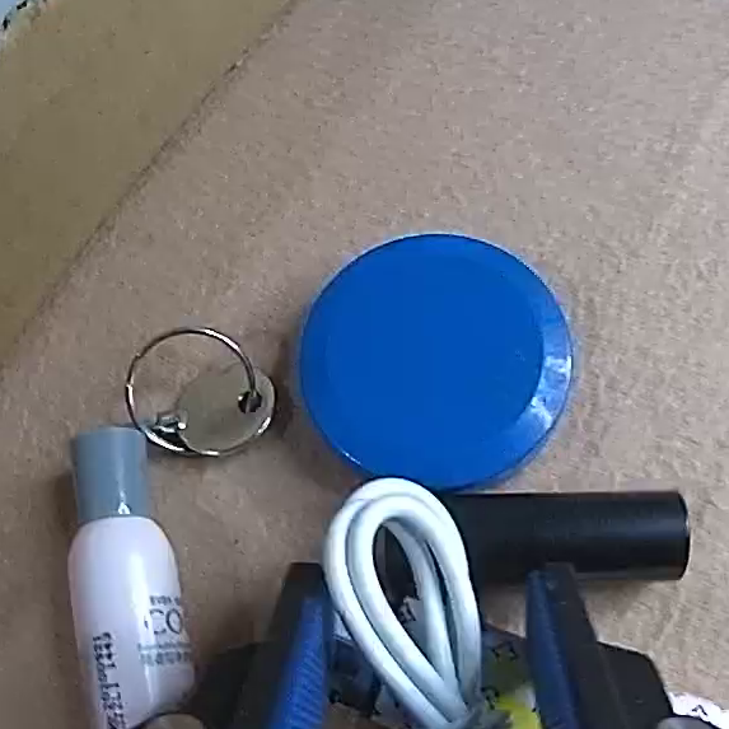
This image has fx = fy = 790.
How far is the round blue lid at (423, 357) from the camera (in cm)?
14.3
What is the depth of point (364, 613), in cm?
11.0
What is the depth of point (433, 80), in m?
0.18
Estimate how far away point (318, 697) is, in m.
0.10
